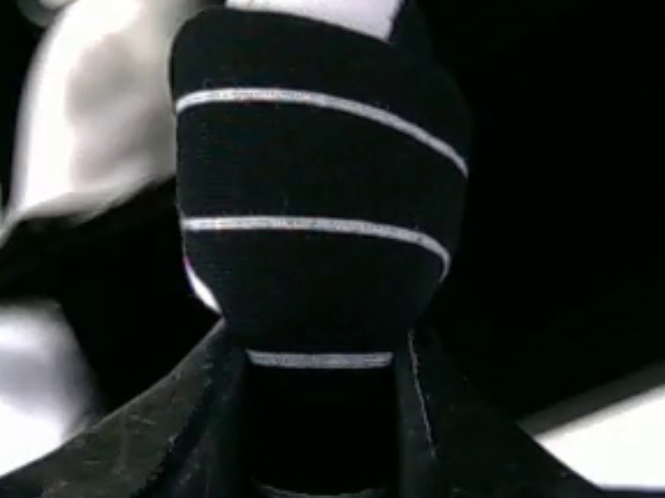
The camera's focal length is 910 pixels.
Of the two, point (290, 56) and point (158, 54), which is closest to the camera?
point (290, 56)
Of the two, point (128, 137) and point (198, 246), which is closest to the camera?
point (198, 246)
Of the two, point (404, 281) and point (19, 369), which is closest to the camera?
point (404, 281)
